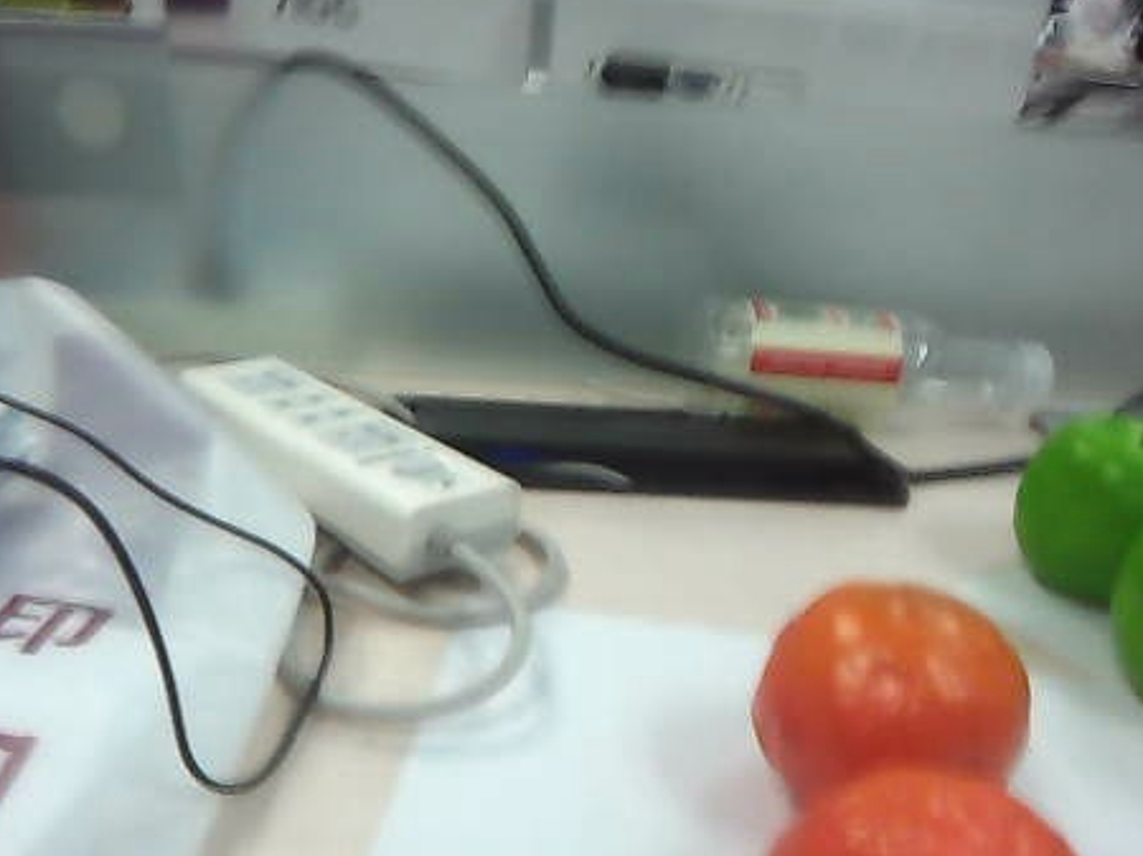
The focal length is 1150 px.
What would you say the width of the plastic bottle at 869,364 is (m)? Roughly 0.060 meters.
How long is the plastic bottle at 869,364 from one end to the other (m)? I'd guess 0.195 meters.
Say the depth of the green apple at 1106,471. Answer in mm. Roughly 460 millimeters from the viewpoint.
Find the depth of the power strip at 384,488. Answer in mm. About 443 millimeters.
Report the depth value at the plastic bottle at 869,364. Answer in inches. 24.3 inches.
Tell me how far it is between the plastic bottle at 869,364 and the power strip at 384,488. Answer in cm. 30.5 centimeters or so.
